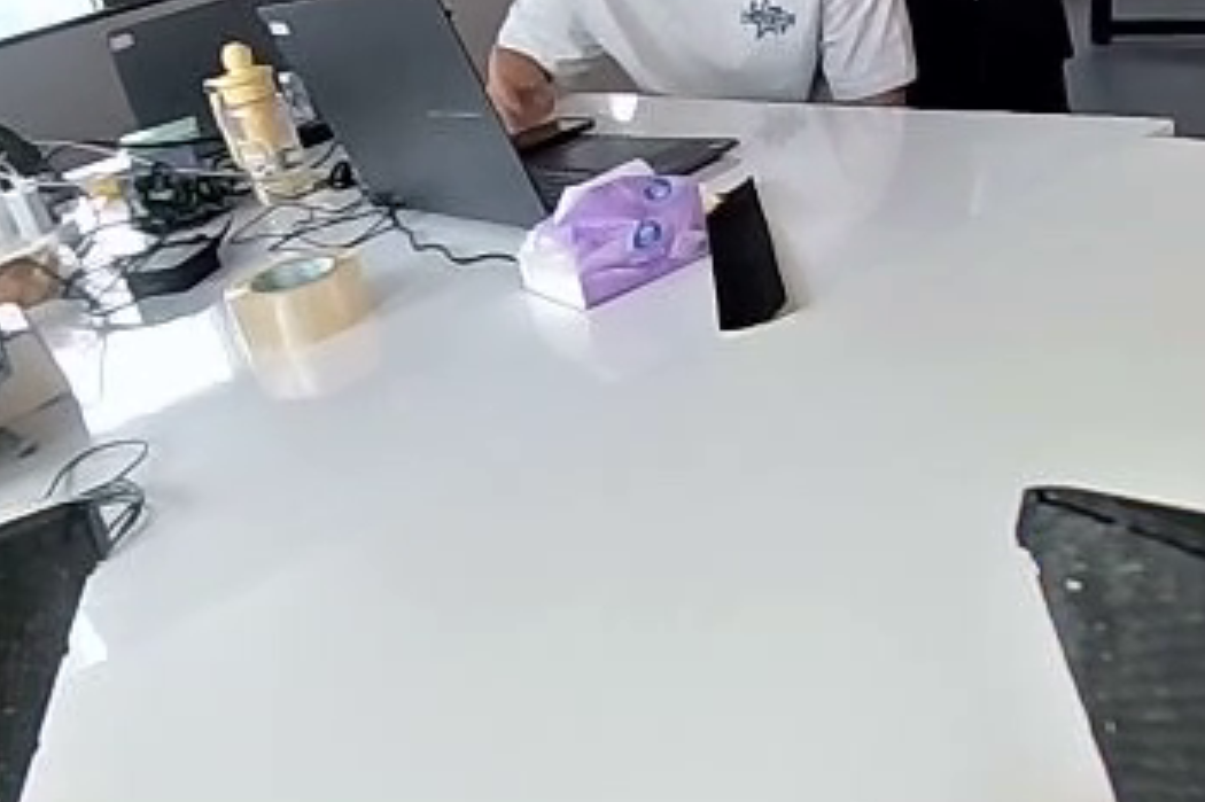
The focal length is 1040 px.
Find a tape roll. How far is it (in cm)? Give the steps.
Position in the image: (297, 301)
Opposite edges: (235, 331), (360, 273)
Size in the image = sqrt((360 - 235)^2 + (331 - 273)^2) = 138 px
Physical size: about 11.3 cm
Distance = focal length * physical size / size in the image = 1040 * 11.3 / 138 = 85.2 cm
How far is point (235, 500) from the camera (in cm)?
64.5
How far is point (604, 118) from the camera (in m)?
1.236
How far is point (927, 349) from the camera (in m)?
0.593
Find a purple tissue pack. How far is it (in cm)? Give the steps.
Position in the image: (624, 228)
Opposite edges: (520, 275), (700, 195)
Size in the image = sqrt((700 - 520)^2 + (275 - 195)^2) = 197 px
Physical size: about 14.3 cm
Distance = focal length * physical size / size in the image = 1040 * 14.3 / 197 = 75.5 cm
